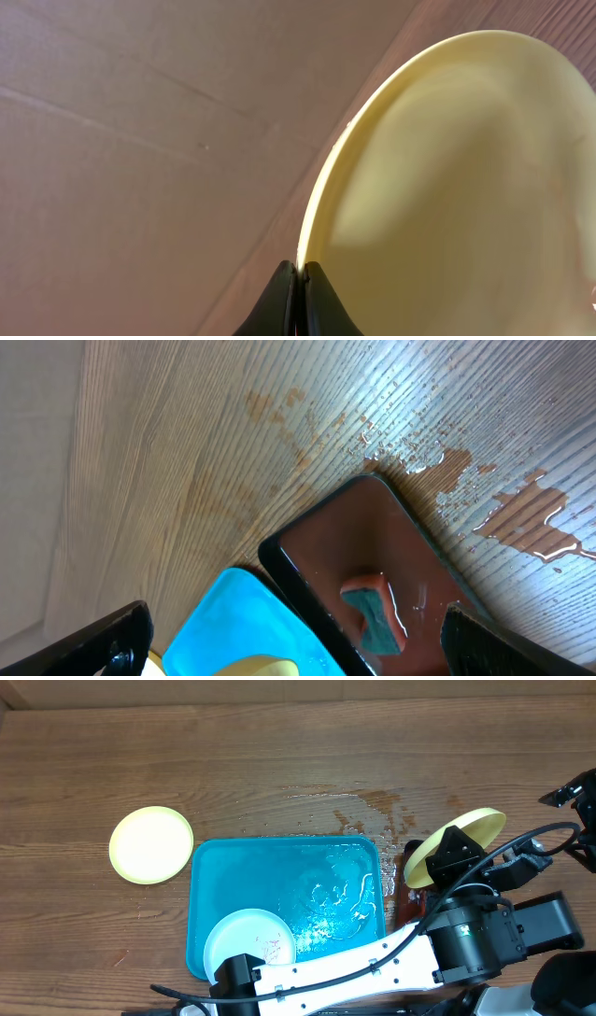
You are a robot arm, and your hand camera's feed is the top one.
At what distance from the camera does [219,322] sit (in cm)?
82.2

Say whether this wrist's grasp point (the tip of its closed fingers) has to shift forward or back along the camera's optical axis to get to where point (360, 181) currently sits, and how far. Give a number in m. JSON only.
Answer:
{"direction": "forward", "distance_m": 0.036}

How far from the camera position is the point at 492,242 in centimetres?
16.7

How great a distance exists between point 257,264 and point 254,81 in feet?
1.45

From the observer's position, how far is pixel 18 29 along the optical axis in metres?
0.44

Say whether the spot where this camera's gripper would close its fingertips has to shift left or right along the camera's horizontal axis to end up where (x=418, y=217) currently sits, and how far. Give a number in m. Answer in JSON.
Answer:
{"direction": "right", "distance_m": 0.059}

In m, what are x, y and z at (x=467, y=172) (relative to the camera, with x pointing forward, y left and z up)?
(0.158, -0.088, -0.002)

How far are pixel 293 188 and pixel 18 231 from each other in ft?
1.87

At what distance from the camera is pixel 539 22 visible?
15.12 inches

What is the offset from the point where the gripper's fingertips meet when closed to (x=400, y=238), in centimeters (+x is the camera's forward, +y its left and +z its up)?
(4.8, -4.9, 0.1)

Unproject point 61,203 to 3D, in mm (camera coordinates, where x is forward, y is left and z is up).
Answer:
(592, 469, -67)

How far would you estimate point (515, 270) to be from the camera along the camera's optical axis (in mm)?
171

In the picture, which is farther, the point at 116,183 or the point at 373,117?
the point at 116,183

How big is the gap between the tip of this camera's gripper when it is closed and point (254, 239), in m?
0.72

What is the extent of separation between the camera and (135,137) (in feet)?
1.86

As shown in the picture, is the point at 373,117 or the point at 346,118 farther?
the point at 346,118

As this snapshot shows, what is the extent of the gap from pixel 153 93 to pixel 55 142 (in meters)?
0.19

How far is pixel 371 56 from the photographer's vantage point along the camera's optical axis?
2.017 feet

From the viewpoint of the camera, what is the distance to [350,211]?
0.13 m

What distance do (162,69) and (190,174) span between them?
0.22 metres

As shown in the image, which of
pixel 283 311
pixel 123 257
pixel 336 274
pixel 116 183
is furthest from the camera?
pixel 123 257

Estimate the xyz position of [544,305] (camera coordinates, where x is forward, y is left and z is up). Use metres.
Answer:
(0.170, -0.140, -0.078)

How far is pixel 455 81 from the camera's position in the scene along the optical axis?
0.454 ft

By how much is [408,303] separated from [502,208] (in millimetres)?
80

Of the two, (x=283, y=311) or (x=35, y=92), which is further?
(x=35, y=92)

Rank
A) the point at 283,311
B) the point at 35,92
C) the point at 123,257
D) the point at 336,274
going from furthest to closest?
the point at 123,257
the point at 35,92
the point at 336,274
the point at 283,311

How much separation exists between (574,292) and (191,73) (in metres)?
0.56
